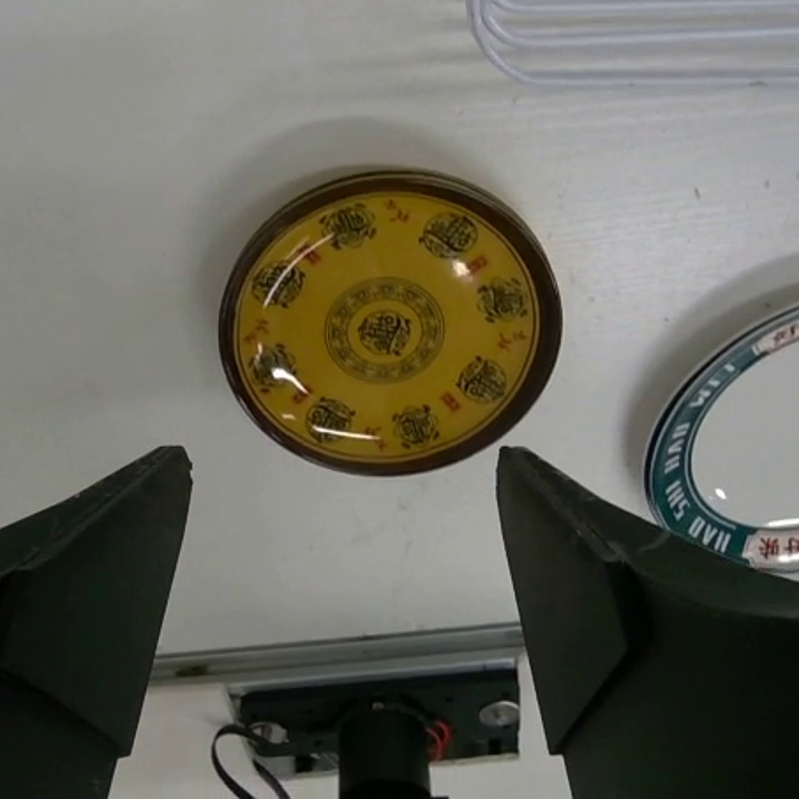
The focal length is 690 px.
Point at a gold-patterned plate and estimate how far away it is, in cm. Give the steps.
Location: (392, 318)
Opposite edges: (221, 322), (561, 322)
Apparent size = 561 - 221 = 340 px
Actual size ≈ 14.9 cm
Depth = focal length * actual size / apparent size = 690 * 14.9 / 340 = 30.2 cm
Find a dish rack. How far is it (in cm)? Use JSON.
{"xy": [561, 18], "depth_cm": 26.3}
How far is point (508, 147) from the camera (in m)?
0.289
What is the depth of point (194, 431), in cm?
36.5
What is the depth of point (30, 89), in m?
0.274
